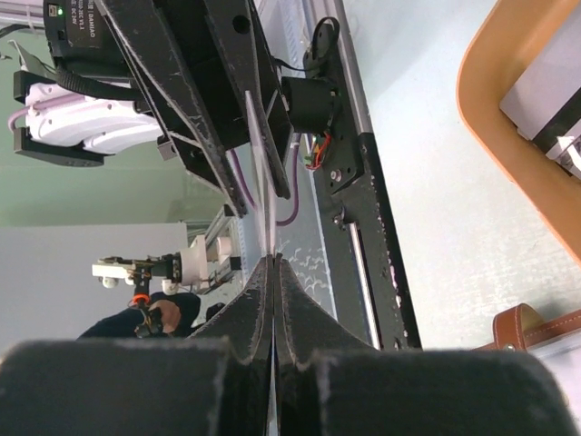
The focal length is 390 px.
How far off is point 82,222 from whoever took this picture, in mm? Roughly 2019 mm.
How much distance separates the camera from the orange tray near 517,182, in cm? Roughly 21.2 cm.
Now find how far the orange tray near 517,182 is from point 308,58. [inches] Roughly 14.6 in.
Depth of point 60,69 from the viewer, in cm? Roughly 25.4 cm.
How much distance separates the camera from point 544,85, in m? Roughly 0.229 m.
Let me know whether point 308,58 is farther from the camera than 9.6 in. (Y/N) Y.
